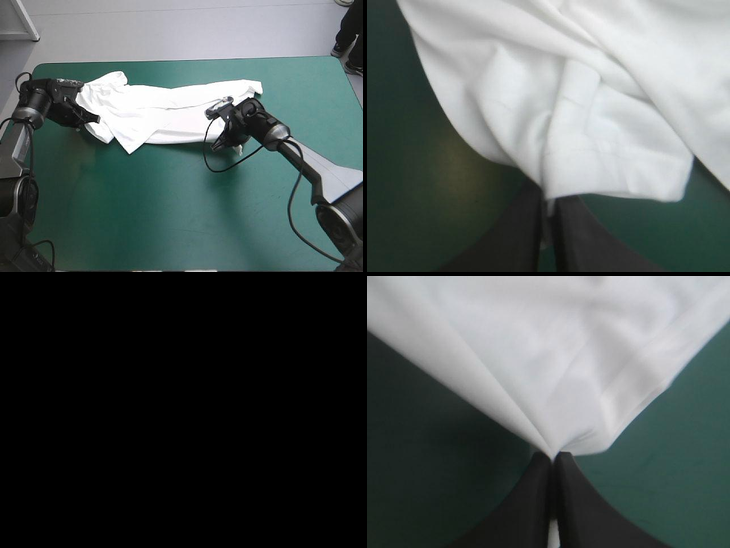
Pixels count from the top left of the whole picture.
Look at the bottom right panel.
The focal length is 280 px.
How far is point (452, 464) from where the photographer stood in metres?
0.175

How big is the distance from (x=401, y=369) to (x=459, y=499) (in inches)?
3.39

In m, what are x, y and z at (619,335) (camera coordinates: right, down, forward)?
(0.044, -0.039, 0.171)

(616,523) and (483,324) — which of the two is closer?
(616,523)

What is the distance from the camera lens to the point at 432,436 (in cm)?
17.0

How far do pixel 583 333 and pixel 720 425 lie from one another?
0.125 meters

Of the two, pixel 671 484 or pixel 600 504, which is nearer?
pixel 600 504

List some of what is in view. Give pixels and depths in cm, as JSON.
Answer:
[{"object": "cloth", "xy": [555, 372], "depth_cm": 16.9}]

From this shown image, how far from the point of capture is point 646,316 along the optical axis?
0.172 metres

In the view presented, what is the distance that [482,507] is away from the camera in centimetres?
18.2

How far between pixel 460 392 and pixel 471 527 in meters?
0.088

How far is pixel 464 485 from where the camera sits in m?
0.178

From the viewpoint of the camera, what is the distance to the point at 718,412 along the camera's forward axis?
0.203 metres

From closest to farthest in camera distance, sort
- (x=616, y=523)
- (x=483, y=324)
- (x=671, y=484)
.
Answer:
(x=616, y=523) → (x=483, y=324) → (x=671, y=484)

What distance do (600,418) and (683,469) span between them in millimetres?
83

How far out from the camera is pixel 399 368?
0.161 m

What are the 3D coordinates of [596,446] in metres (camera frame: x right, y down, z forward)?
(0.032, 0.032, 0.185)

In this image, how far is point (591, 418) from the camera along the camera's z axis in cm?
17.5
